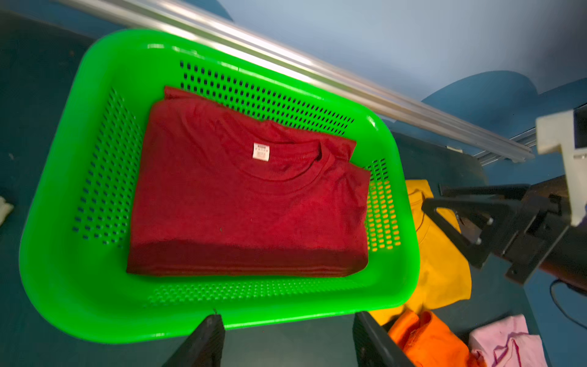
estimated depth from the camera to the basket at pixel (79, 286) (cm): 14.1
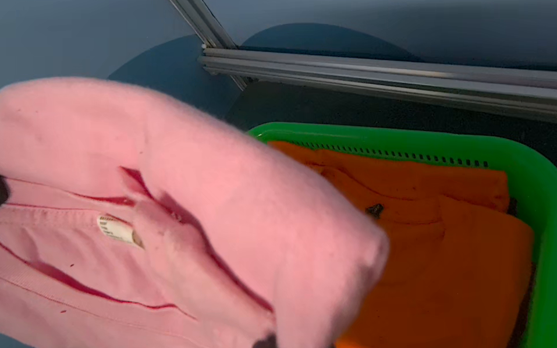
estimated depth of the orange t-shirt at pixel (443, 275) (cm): 34.4
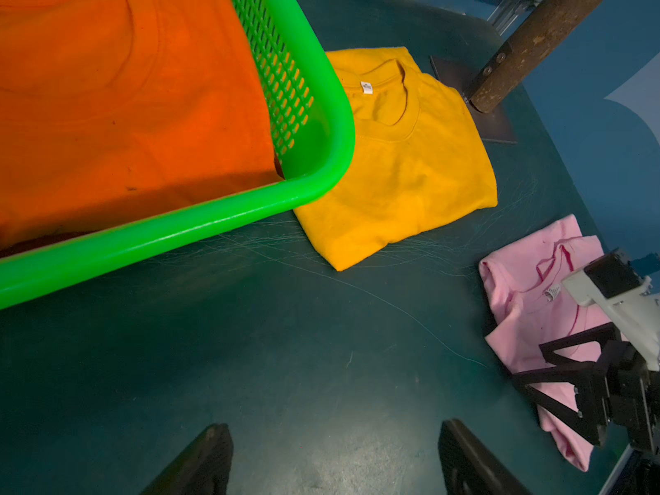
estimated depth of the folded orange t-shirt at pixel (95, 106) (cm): 19.8
